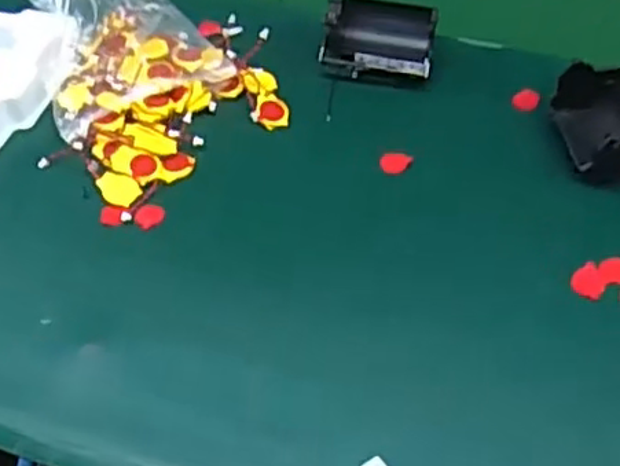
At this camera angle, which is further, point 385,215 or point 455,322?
point 385,215

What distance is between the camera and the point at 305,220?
0.442m

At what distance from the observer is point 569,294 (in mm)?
407

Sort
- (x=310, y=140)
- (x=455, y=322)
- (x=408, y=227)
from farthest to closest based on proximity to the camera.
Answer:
(x=310, y=140)
(x=408, y=227)
(x=455, y=322)

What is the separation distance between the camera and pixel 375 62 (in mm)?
522

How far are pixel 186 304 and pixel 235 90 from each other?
0.163 meters

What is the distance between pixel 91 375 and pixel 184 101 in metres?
0.190

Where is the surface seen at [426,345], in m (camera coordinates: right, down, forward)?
(0.057, 0.055, 0.385)

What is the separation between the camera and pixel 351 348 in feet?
1.272

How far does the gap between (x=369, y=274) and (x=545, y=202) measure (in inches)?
4.69

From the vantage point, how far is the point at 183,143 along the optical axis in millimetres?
479

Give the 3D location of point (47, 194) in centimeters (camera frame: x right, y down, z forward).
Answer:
(-15.2, -2.2, 46.5)

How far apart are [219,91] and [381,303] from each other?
0.628ft

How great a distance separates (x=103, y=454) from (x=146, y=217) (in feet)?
0.459

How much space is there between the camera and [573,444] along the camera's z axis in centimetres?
35.6

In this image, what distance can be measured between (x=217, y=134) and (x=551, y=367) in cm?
23.9

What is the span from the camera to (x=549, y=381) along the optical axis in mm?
373

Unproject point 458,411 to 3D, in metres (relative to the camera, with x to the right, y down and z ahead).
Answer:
(0.068, 0.082, 0.363)

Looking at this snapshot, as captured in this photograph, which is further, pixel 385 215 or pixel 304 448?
pixel 385 215

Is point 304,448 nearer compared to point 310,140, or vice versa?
point 304,448

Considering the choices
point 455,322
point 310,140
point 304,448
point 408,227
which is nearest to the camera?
point 304,448

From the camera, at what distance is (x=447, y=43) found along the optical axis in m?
0.538

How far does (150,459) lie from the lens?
35.9 centimetres
